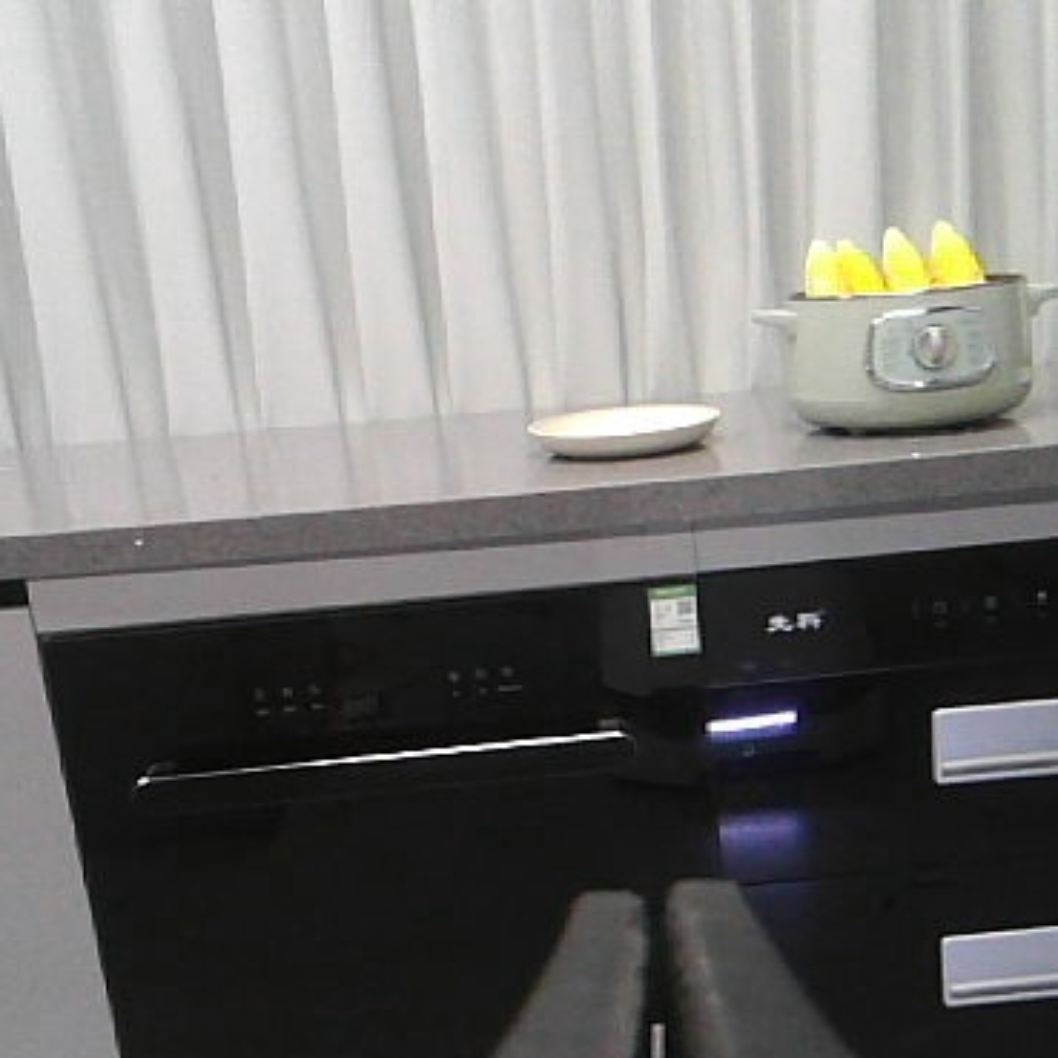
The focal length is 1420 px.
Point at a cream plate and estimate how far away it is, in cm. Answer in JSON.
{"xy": [620, 431], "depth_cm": 143.3}
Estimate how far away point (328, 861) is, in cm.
132.8
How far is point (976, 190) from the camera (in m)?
1.773
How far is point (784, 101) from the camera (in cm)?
175.7
